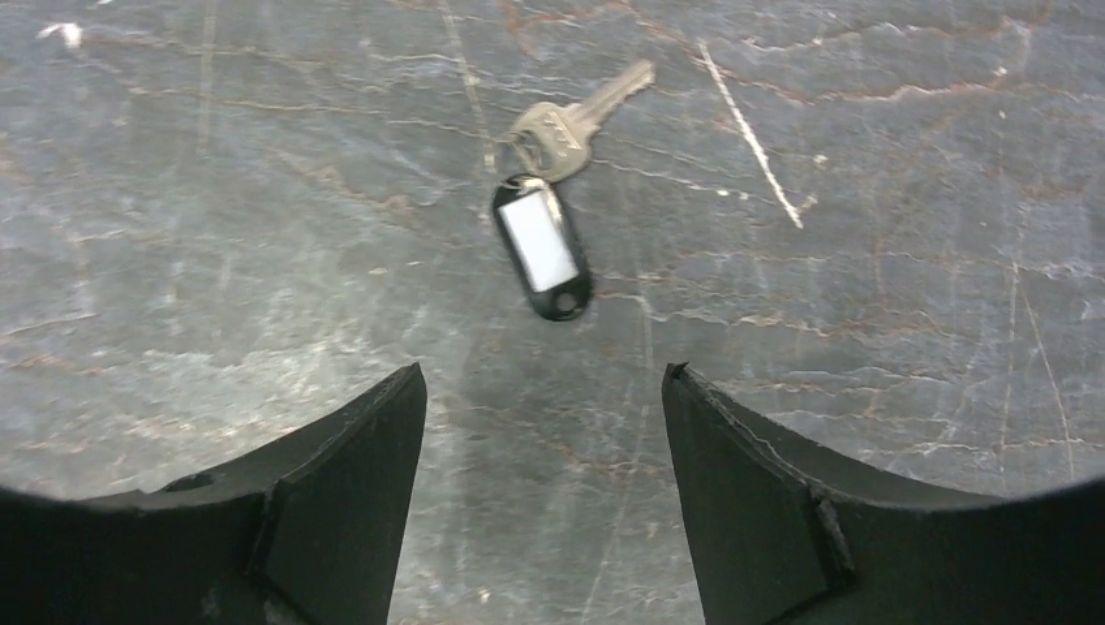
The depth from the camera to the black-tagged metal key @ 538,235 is 7 inches.
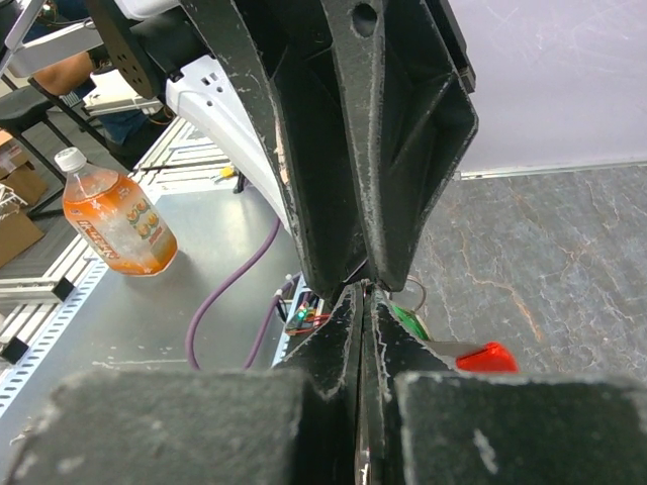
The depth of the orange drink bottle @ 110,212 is 22 inches.
